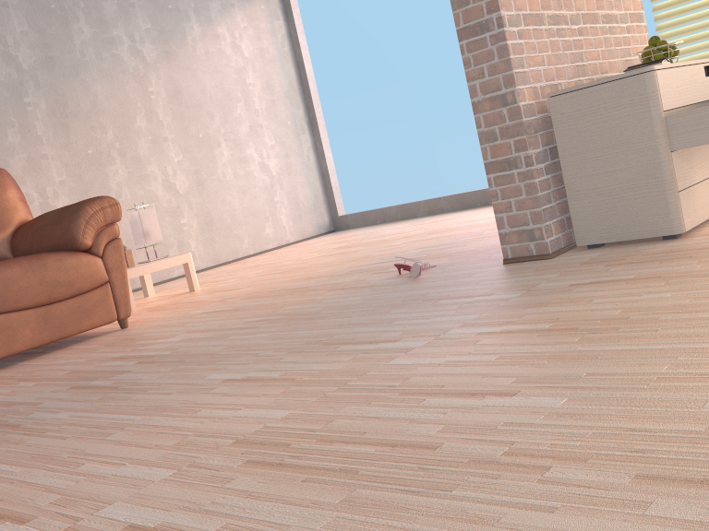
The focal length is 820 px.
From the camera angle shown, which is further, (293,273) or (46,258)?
(293,273)

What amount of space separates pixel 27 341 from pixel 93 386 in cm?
110

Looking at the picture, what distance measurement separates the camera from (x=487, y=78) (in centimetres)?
315

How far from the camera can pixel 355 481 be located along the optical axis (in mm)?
1308

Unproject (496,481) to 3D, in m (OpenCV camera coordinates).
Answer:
(0.20, 0.31, 1.19)

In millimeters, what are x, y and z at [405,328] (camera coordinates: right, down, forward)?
(151, 187, 2437)

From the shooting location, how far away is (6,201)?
4.25 meters

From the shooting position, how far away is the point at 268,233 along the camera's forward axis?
706 cm

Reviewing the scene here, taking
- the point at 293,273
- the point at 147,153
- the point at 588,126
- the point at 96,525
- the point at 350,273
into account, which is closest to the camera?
the point at 96,525

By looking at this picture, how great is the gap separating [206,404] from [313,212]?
18.2 feet

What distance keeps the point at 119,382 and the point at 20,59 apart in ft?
12.2

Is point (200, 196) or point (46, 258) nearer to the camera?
point (46, 258)

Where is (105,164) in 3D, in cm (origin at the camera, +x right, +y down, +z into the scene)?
(-182, -74, 590)

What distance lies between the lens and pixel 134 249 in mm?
6018

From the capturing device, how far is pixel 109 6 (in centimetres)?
606

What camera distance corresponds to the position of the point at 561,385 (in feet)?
5.16

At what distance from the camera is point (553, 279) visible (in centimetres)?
270

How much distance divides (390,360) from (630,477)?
3.28 ft

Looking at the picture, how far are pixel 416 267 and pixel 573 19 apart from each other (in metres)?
1.24

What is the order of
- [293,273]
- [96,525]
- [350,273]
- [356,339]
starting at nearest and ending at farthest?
[96,525] < [356,339] < [350,273] < [293,273]

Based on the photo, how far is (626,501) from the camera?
1048mm

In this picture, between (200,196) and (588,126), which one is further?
(200,196)

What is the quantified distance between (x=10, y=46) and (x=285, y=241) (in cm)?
278
